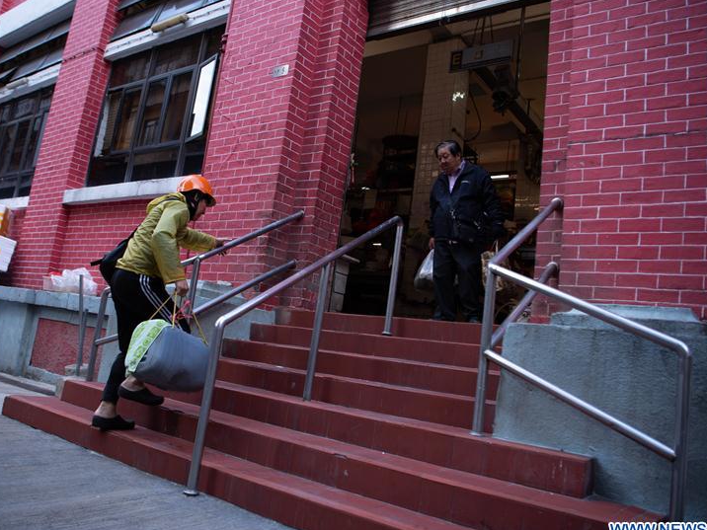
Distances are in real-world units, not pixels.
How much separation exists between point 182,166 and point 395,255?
3.56m

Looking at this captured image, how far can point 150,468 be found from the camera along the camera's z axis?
3.77 meters

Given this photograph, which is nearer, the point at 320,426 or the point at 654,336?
the point at 654,336

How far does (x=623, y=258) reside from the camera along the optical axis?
3.89m

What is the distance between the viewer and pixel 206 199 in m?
4.43

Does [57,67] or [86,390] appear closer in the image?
[86,390]

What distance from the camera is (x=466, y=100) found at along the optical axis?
31.5 ft

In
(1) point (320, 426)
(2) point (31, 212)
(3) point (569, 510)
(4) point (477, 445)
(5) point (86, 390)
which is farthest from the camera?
(2) point (31, 212)

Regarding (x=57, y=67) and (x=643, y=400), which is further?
(x=57, y=67)

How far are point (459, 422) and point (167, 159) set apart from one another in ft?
18.7

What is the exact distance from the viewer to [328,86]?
21.0 ft

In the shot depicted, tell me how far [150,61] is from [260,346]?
5.49 m

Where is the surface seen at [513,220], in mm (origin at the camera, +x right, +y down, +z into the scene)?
(2931, -816, 11213)

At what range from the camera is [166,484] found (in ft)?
11.8

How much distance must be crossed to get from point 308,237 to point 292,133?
113 cm

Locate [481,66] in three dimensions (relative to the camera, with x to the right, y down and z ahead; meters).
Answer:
(1.42, -2.22, 6.79)

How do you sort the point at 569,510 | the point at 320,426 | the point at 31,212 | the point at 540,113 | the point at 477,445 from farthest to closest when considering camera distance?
the point at 540,113, the point at 31,212, the point at 320,426, the point at 477,445, the point at 569,510

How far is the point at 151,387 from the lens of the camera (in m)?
5.08

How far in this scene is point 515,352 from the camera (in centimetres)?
364

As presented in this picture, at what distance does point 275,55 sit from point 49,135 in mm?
4757

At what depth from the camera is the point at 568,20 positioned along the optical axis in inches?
196

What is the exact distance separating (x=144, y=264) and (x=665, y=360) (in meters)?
3.26

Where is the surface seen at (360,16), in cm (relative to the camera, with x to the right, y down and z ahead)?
(8, -282, 682)
